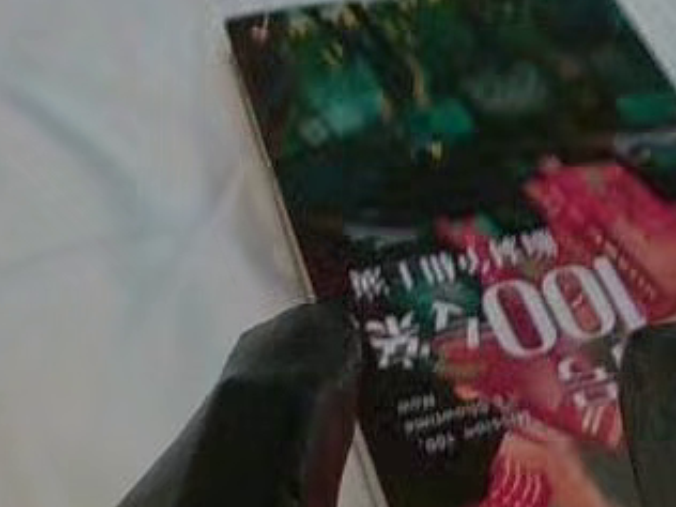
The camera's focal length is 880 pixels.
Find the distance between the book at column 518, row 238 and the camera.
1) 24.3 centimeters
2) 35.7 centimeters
1)
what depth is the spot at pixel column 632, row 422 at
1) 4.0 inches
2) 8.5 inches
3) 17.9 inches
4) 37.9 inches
1)
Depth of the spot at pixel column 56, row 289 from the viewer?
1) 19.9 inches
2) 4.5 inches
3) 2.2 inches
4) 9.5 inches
4)
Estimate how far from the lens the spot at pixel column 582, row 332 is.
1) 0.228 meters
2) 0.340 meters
1)
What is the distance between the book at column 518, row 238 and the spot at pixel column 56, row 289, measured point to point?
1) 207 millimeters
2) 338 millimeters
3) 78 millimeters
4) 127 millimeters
4)
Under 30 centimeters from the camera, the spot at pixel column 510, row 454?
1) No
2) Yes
2)
